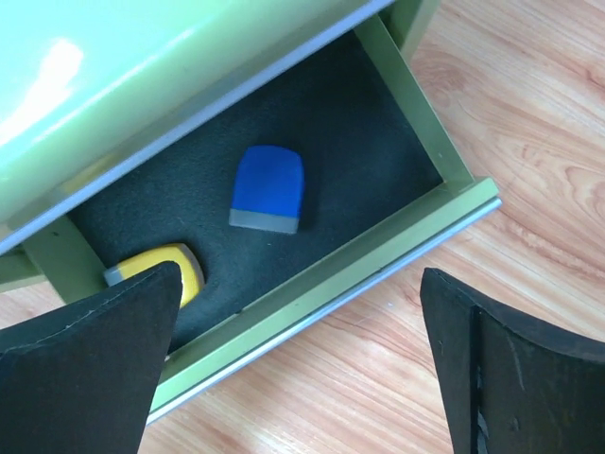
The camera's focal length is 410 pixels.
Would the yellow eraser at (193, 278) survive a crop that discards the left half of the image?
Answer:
no
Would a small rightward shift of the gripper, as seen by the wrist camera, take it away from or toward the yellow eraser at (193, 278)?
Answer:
away from
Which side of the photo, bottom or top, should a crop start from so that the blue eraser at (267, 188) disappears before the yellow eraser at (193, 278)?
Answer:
top
